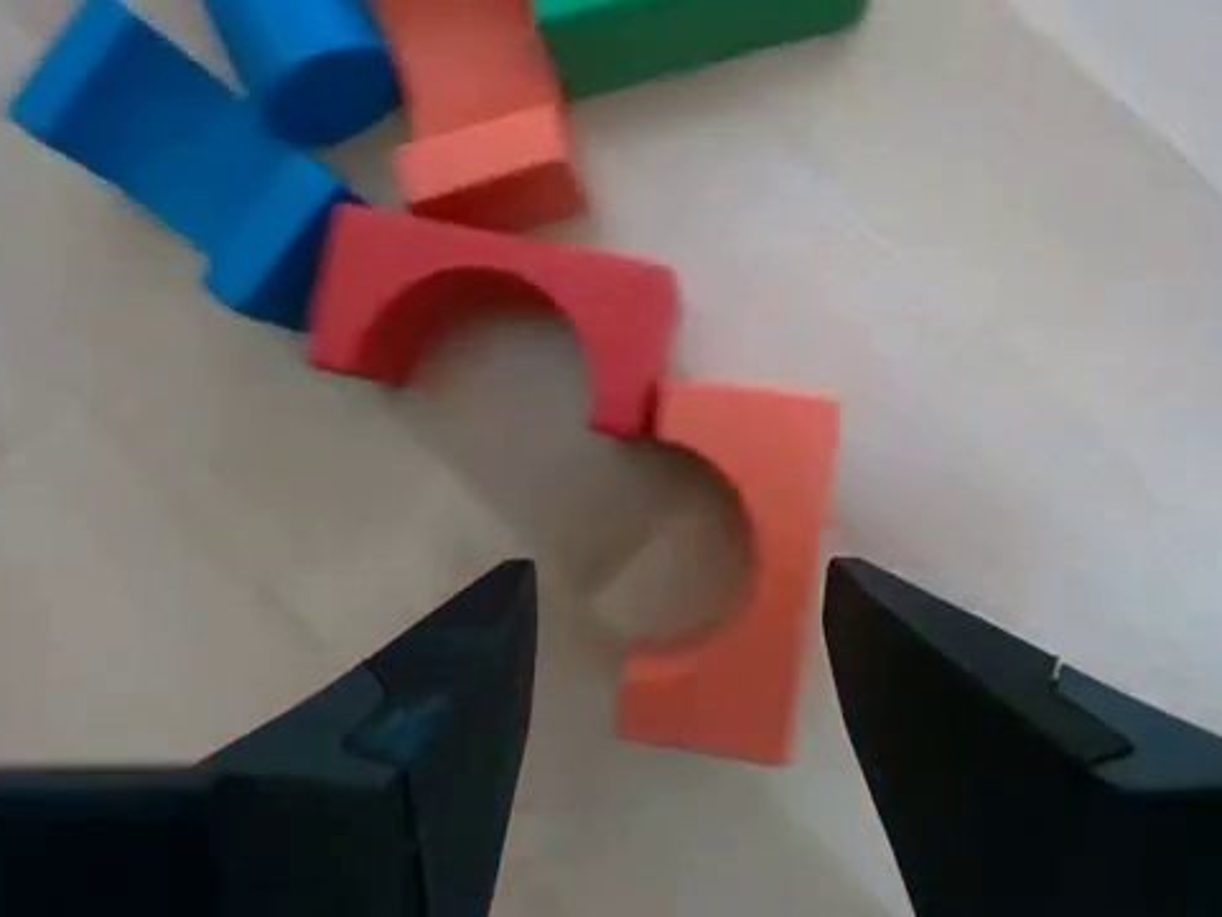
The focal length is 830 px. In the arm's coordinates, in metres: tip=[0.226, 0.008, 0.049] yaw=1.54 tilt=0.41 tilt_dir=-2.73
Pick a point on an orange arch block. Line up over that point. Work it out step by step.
Orange arch block: pixel (787, 576)
Going straight down, the gripper lands at: (718, 552)
Gap right in the picture ≈ 0.013 m
Gap up in the picture ≈ -0.001 m
Picture right, in the arm's axes = (cos(yaw), sin(yaw)) = (cos(1.54), sin(1.54)) = (0.031, 1.000)
Picture up, in the arm's axes = (-sin(yaw), cos(yaw)) = (-1.000, 0.031)
Move = gap right × picture right + gap up × picture up = 0.013 × (0.031, 1.000) + (-0.001) × (-1.000, 0.031) = (0.001, 0.013) m
New position = tip + move = (0.226, 0.008) + (0.001, 0.013) = (0.227, 0.021) m
Distance to move = √(0.001² + 0.013²) = 0.013 m
Lined up already (within 0.02 m)? 0.013 < 0.02, so yes
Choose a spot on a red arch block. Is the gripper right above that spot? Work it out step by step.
Red arch block: pixel (528, 258)
Going straight down, the gripper lands at: (718, 552)
Gap right in the picture ≈ -0.030 m
Gap up in the picture ≈ 0.053 m
Picture right, in the arm's axes = (cos(yaw), sin(yaw)) = (cos(1.54), sin(1.54)) = (0.031, 1.000)
Picture up, in the arm's axes = (-sin(yaw), cos(yaw)) = (-1.000, 0.031)
Move = gap right × picture right + gap up × picture up = -0.030 × (0.031, 1.000) + 0.053 × (-1.000, 0.031) = (-0.054, -0.028) m
New position = tip + move = (0.226, 0.008) + (-0.054, -0.028) = (0.172, -0.020) m
Distance to move = √((-0.054)² + (-0.028)²) = 0.061 m
Lined up (within 0.02 m)? 0.061 ≥ 0.02, so no
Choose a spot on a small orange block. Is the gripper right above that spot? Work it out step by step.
Small orange block: pixel (479, 115)
Going straight down, the gripper lands at: (718, 552)
Gap right in the picture ≈ -0.043 m
Gap up in the picture ≈ 0.084 m
Picture right, in the arm's axes = (cos(yaw), sin(yaw)) = (cos(1.54), sin(1.54)) = (0.031, 1.000)
Picture up, in the arm's axes = (-sin(yaw), cos(yaw)) = (-1.000, 0.031)
Move = gap right × picture right + gap up × picture up = -0.043 × (0.031, 1.000) + 0.084 × (-1.000, 0.031) = (-0.085, -0.040) m
New position = tip + move = (0.226, 0.008) + (-0.085, -0.040) = (0.141, -0.032) m
Distance to move = √((-0.085)² + (-0.040)²) = 0.094 m
Lined up (within 0.02 m)? 0.094 ≥ 0.02, so no
